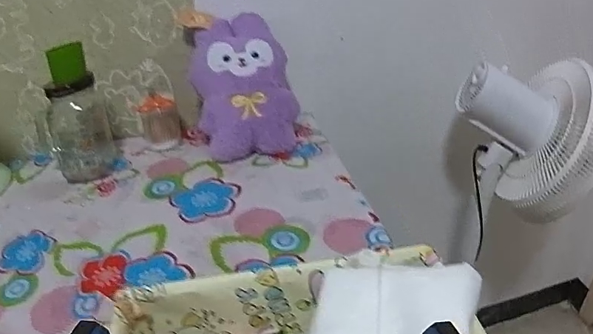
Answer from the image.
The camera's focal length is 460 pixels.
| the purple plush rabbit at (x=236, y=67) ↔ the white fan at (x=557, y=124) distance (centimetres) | 49.5 |
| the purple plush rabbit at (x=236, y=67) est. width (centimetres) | 12.2 |
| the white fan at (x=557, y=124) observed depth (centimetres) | 59.5 |
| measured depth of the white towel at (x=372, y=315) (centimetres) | 22.0 |
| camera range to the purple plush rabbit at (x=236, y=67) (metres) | 0.592 |
